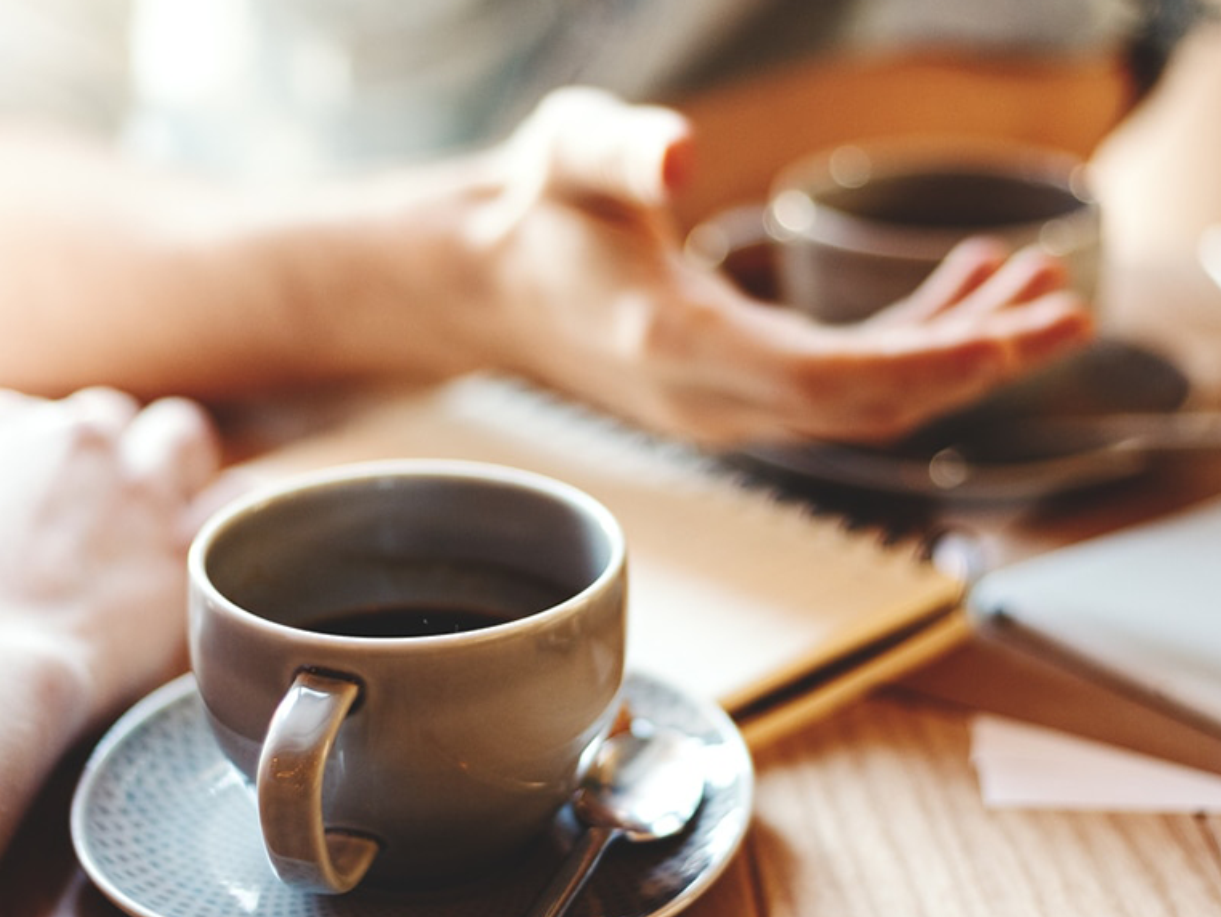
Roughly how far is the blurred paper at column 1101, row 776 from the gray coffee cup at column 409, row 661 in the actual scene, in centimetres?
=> 19.3 cm
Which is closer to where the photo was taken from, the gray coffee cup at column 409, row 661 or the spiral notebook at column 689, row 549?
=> the gray coffee cup
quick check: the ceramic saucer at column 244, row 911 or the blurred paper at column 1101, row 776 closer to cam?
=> the ceramic saucer
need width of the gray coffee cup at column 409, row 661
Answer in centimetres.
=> 9.3 cm
